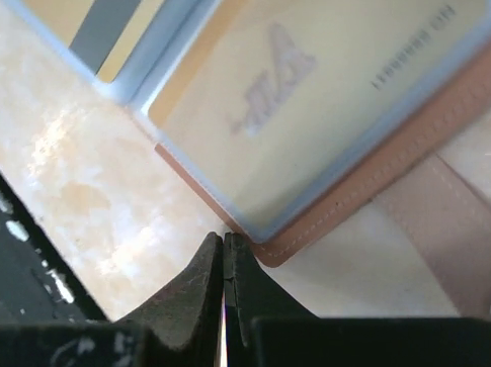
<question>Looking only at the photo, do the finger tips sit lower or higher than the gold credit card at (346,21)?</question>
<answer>Lower.</answer>
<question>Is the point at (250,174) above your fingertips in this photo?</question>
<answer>Yes.</answer>
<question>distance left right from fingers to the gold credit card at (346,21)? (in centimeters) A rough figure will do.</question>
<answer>3 cm right.</answer>
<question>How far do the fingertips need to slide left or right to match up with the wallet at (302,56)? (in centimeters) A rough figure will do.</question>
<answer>2 cm right.</answer>
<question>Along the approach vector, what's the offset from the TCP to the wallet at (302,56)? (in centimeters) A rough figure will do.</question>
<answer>2 cm.</answer>
